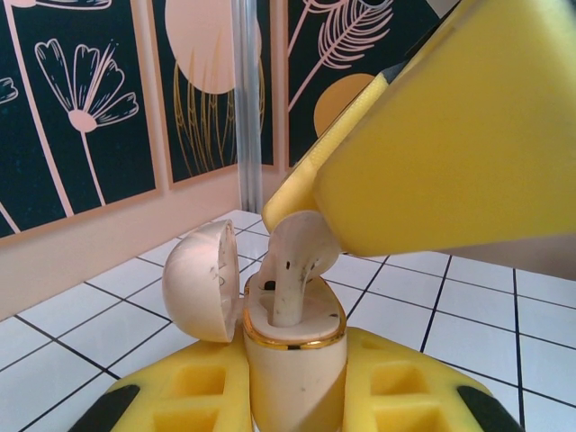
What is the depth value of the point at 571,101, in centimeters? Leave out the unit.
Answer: 3.9
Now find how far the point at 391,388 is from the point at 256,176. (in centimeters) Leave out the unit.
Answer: 83.2
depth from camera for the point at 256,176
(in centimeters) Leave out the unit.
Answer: 88.6
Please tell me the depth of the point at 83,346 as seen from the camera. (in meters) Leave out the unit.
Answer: 0.430
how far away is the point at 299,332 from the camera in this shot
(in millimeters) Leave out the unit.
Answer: 68
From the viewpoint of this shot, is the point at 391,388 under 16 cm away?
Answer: yes
